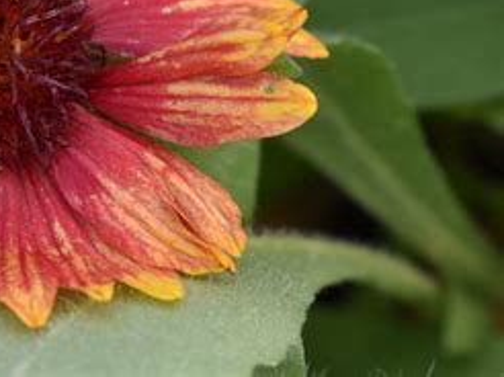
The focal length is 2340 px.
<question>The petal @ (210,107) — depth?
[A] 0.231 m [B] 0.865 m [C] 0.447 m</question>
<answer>[A]</answer>
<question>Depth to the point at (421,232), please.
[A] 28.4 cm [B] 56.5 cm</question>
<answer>[A]</answer>
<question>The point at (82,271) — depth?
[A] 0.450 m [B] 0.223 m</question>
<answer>[B]</answer>
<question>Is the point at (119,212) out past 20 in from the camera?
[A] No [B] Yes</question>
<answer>[A]</answer>
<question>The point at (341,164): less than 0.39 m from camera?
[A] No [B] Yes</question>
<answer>[B]</answer>
